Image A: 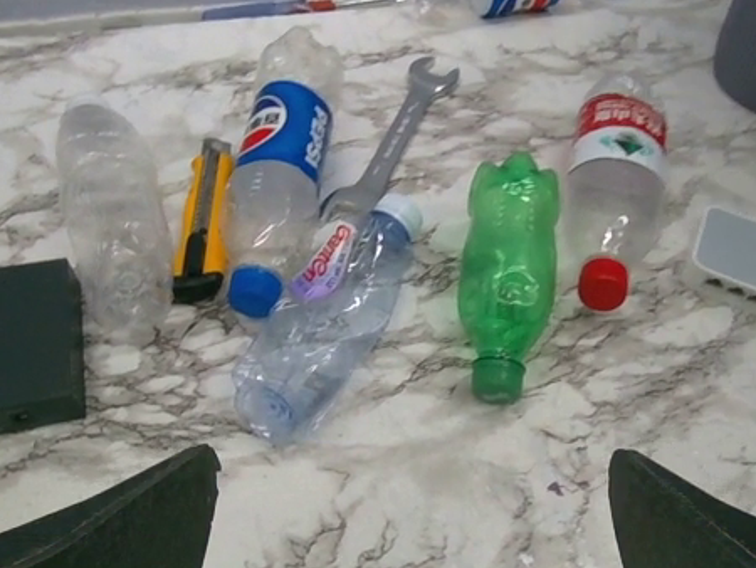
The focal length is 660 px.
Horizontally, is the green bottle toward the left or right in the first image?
Right
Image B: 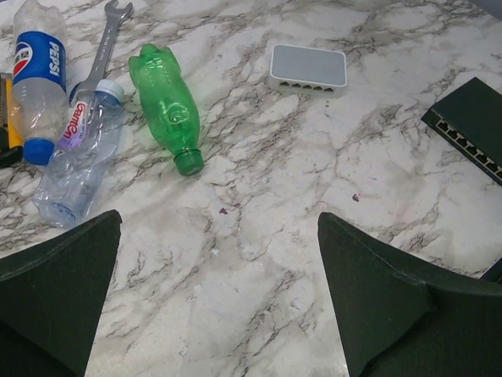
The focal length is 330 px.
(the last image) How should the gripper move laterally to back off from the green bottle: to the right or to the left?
Right
